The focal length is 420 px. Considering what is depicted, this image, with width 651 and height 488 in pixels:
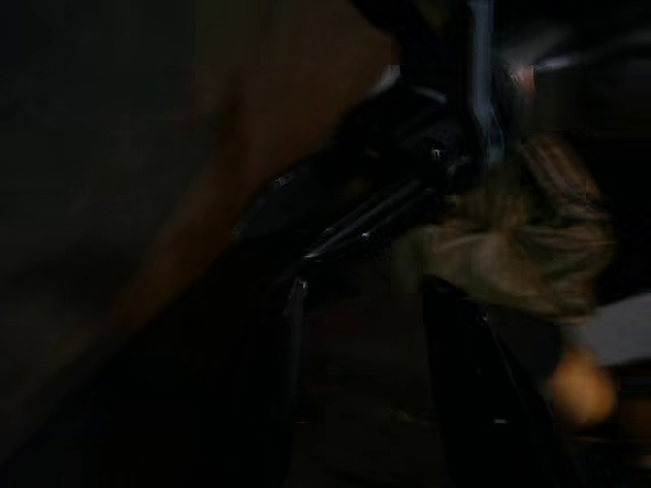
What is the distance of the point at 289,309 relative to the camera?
0.093 metres

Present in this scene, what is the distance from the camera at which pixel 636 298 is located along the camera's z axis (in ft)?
2.839

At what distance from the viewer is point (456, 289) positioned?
0.341 feet

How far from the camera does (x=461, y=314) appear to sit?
0.304ft
